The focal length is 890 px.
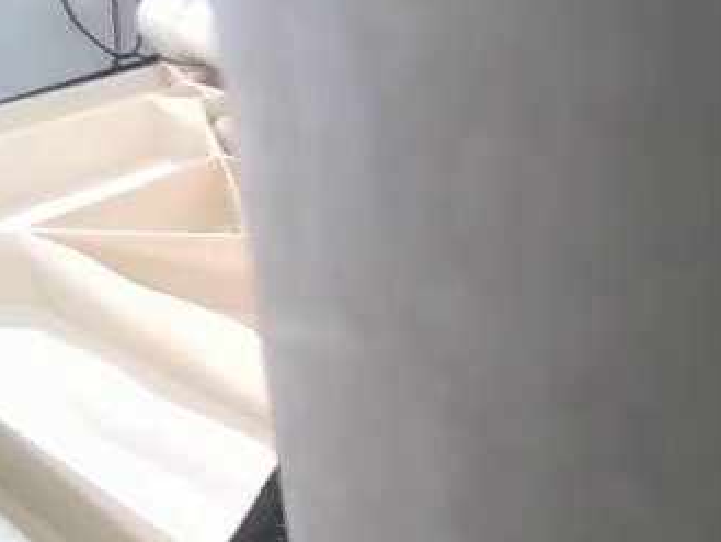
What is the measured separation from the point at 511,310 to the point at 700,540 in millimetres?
17

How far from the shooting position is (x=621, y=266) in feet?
0.137

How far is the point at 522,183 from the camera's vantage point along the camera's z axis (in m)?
0.042

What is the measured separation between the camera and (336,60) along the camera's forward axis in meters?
0.048

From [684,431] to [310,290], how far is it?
0.023 m

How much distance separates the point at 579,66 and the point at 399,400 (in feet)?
0.070

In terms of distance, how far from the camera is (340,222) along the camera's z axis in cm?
5.0

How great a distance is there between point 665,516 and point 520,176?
20 mm

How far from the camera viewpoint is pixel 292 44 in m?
0.049

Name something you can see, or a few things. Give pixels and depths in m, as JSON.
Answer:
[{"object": "leg", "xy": [662, 308], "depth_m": 0.042}]

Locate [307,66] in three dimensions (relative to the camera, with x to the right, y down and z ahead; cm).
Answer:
(-0.3, -1.1, 4.9)

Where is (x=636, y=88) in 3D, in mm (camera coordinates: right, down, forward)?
(13, -8, 40)

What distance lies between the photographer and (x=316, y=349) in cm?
5.5

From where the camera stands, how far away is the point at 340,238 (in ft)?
0.166

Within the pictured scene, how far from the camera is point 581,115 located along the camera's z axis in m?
0.041
